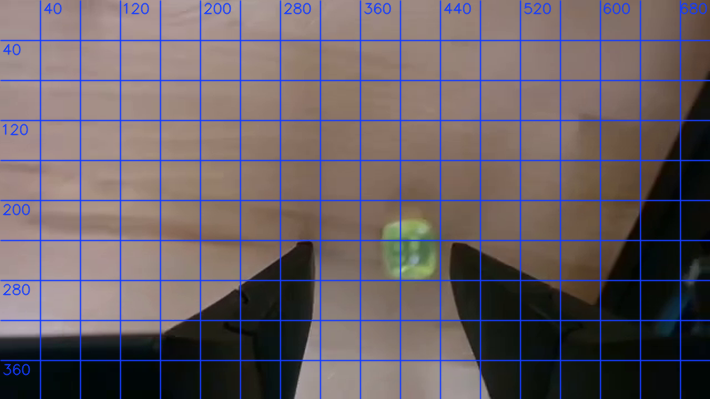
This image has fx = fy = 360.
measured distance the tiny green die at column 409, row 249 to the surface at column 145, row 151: 0.078 m.
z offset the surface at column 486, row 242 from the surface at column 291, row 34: 0.021 m.
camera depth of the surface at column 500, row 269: 0.085 m.
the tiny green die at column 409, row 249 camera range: 0.106 m.
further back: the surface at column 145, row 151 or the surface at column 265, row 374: The surface at column 145, row 151.
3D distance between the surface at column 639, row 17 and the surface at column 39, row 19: 0.145 m.
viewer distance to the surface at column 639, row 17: 0.088 m.
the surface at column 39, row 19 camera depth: 0.085 m.
